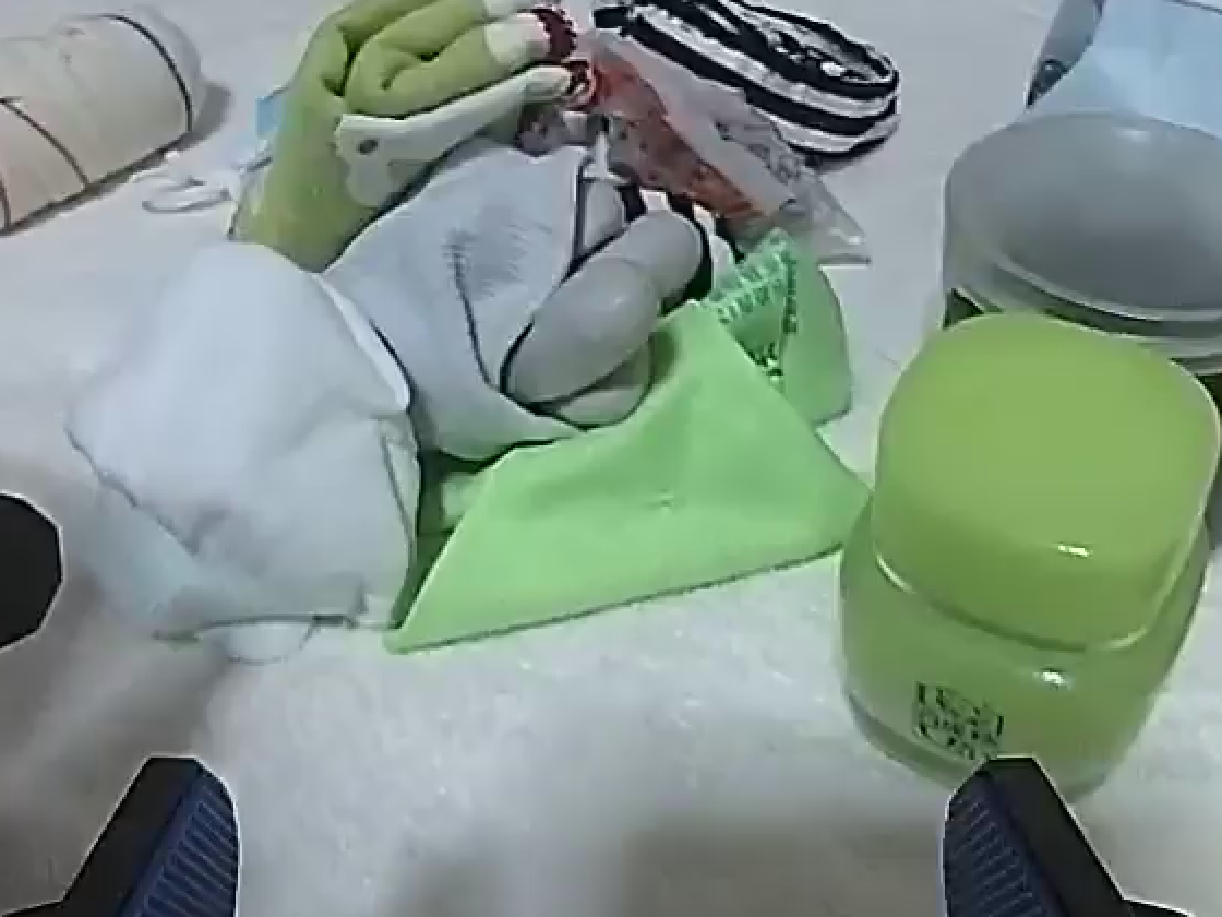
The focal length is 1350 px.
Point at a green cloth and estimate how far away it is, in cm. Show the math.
Location: (714, 481)
Opposite edges: (469, 639), (794, 402)
Size in pixels = √((794 − 469)² + (639 − 402)²) = 402 px
True size ≈ 6.9 cm
Distance = focal length × true size / size in pixels = 1350 × 6.9 / 402 = 23.2 cm
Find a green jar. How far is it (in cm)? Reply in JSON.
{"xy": [1028, 549], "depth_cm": 16.7}
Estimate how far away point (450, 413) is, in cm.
22.6
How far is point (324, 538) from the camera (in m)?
0.216
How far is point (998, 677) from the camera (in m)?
0.179
